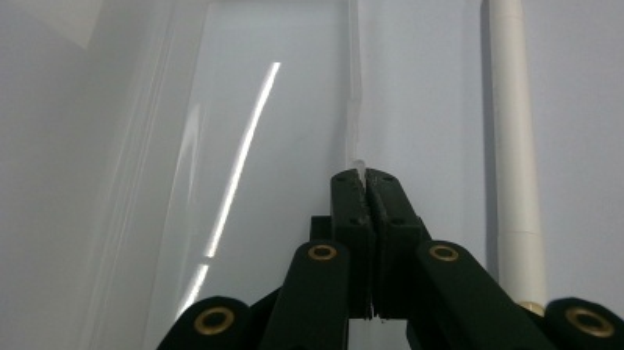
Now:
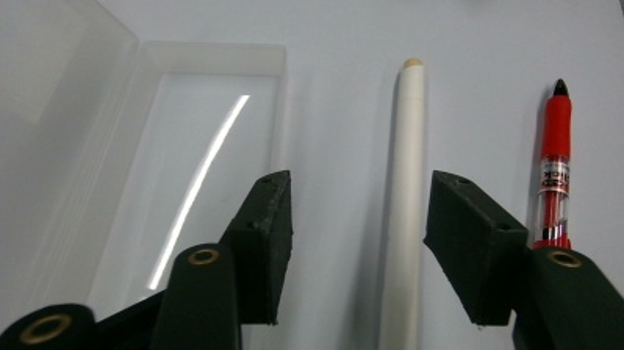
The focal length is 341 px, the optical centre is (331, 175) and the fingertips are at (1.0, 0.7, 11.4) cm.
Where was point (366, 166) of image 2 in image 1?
[458, 101]
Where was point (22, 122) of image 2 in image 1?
[70, 45]
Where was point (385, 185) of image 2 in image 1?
[483, 122]
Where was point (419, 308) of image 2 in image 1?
[539, 253]
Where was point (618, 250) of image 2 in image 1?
out of view
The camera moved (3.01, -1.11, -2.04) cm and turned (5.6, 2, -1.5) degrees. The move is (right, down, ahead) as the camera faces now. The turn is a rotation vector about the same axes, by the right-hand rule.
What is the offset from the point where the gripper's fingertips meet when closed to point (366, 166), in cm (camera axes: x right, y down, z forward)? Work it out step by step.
Match in image 1: (458, 101)
Lens distortion: small
With the camera's turn undone = (458, 101) rotated by (-5.6, -2, 1.5) degrees = (444, 139)
Disparity in x = 444 − 366 = 78 px
Pixels from centre = 444 − 331 = 113 px
Depth = (focal length × move right − pixels from centre × move ahead) / disparity = (341 × 3.01 − 113 × (-2.04)) / 78 = (1026.41 − (-230.52)) / 78 = 1256.93 / 78 = 16.1 cm
Right of the camera = (x − centre x) × depth / focal length = (366 − 331) × 16.1 / 341 = 1.7 cm
Down from the camera = (y − centre y) × depth / focal length = (166 − 175) × 16.1 / 341 = -0.4 cm
From the fingertips = (right, down, depth) − fingertips = (1.7, -0.4, 16.1) − (1.0, 0.7, 11.4) = (0.7, -1.1, 4.7) cm
Would the fingertips close on that exact spot? no
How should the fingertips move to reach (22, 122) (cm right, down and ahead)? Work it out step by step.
Match in image 1: (70, 45)
Lens distortion: small
With the camera's turn undone = (70, 45) rotated by (-5.6, -2, 1.5) degrees = (63, 72)
Disparity in y = 72 − 122 = -50 px
Pixels from centre = 72 − 175 = -103 px
Depth = (focal length × move down − pixels from centre × move ahead) / disparity = (341 × (-1.11) − (-103) × (-2.04)) / (-50) = (-378.51 − 210.12) / (-50) = -588.63 / (-50) = 11.8 cm
Right of the camera = (x − centre x) × depth / focal length = (22 − 331) × 11.8 / 341 = -10.7 cm
Down from the camera = (y − centre y) × depth / focal length = (122 − 175) × 11.8 / 341 = -1.8 cm
From the fingertips = (right, down, depth) − fingertips = (-10.7, -1.8, 11.8) − (1.0, 0.7, 11.4) = (-11.7, -2.5, 0.4) cm
Would the fingertips close on that exact spot? no
